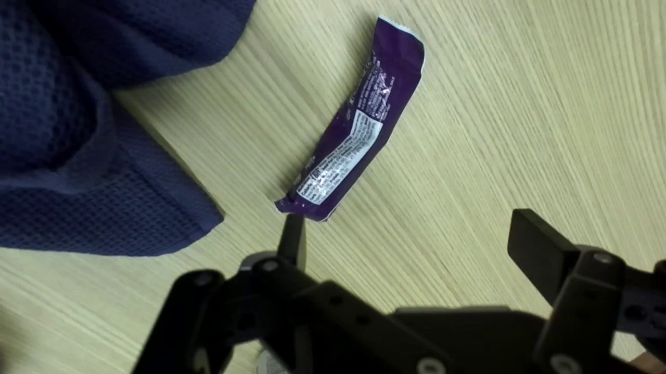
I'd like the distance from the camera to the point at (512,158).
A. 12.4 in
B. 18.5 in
A

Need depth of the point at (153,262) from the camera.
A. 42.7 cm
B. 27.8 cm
B

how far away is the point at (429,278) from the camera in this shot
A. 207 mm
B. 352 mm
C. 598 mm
B

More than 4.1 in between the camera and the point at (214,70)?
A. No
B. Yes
B

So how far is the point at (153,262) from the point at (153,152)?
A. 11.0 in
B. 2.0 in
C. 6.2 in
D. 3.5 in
D

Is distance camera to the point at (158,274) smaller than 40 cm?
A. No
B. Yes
B

